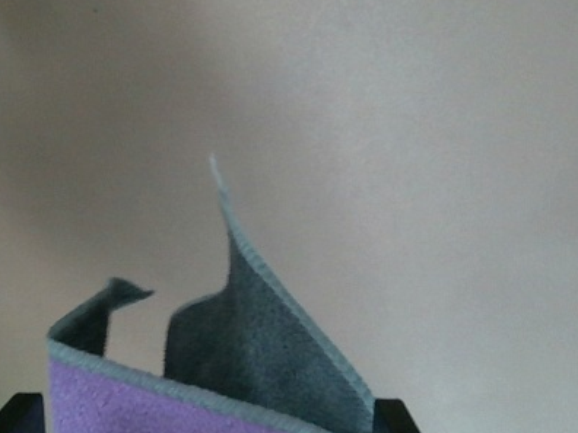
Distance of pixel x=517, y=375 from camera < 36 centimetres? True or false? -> false
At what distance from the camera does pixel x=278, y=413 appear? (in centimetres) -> 17.7 centimetres
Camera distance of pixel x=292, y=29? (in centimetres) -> 40.3 centimetres
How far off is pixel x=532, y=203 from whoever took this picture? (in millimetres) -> 516 millimetres
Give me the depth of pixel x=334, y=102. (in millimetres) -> 440 millimetres
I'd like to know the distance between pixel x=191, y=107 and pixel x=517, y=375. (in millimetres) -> 481 millimetres
